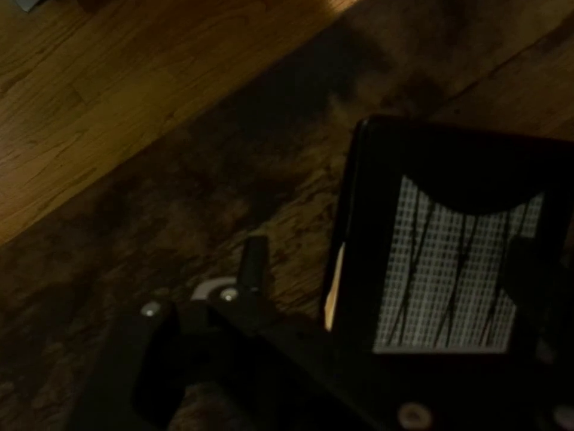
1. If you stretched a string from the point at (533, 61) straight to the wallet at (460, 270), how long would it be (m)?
0.088
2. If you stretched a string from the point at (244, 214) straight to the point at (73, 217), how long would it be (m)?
0.069
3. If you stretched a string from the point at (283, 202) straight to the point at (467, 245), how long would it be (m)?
0.073
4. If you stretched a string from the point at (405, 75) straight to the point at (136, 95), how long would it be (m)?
0.844
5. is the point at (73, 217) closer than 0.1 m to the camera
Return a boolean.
False
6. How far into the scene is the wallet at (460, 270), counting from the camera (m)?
0.159
